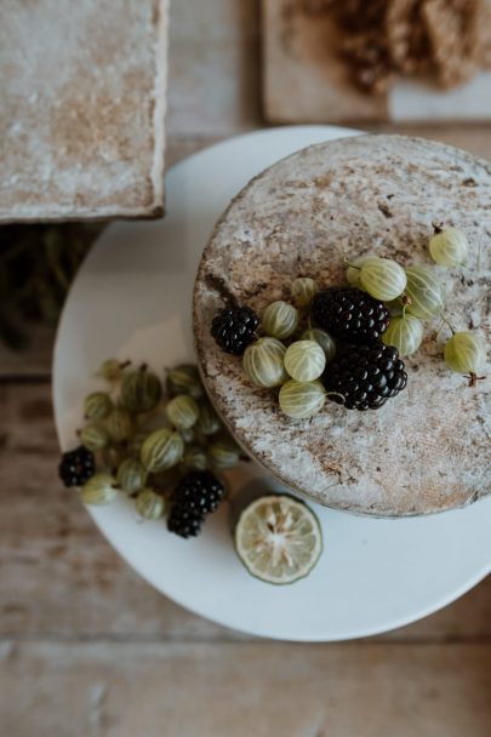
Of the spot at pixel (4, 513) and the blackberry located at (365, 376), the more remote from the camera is the spot at pixel (4, 513).
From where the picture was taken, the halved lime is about 53.3 centimeters away.
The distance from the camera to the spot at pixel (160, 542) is 56.3 centimeters.
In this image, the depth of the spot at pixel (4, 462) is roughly 70.0 centimeters.
